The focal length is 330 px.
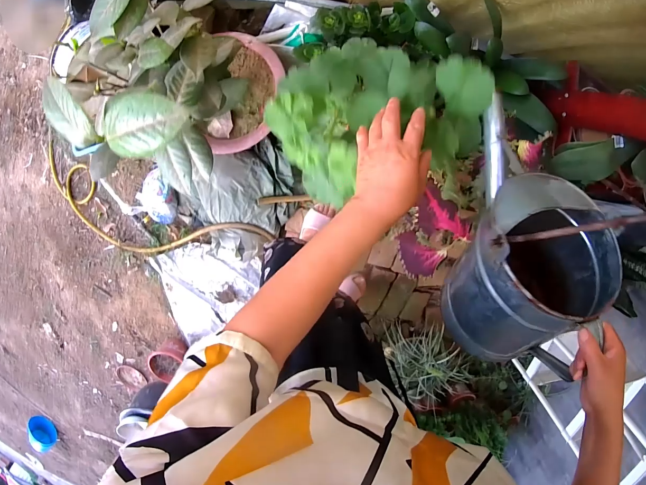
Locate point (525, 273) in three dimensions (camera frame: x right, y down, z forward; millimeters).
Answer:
(359, 55, 495)

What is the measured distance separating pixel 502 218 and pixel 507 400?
6.728ft

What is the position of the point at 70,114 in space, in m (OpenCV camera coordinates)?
(-0.208, -0.105, 0.191)

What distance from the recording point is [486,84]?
355 mm

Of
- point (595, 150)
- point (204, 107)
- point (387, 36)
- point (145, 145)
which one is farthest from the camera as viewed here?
point (387, 36)

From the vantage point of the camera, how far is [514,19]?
59.5 cm

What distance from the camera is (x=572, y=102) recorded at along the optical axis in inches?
22.57

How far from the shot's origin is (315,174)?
1.698 feet

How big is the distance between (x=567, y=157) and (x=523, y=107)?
184 millimetres

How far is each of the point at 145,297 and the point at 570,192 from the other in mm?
1589

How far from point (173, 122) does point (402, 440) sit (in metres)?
0.32

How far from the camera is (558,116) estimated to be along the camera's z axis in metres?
0.65

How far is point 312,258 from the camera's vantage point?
0.36 metres

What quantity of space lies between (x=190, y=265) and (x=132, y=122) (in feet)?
3.97

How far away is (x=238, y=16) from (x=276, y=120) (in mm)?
893

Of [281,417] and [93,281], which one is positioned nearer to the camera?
[281,417]

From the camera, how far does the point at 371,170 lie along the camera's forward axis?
371 mm

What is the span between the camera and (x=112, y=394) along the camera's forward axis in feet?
5.13

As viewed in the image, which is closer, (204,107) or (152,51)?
(152,51)

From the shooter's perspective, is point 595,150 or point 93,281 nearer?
point 595,150

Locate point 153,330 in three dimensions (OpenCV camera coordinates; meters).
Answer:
(-0.849, 0.442, 1.430)

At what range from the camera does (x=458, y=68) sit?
0.36 metres

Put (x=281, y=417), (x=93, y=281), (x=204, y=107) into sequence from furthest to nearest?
1. (x=93, y=281)
2. (x=204, y=107)
3. (x=281, y=417)
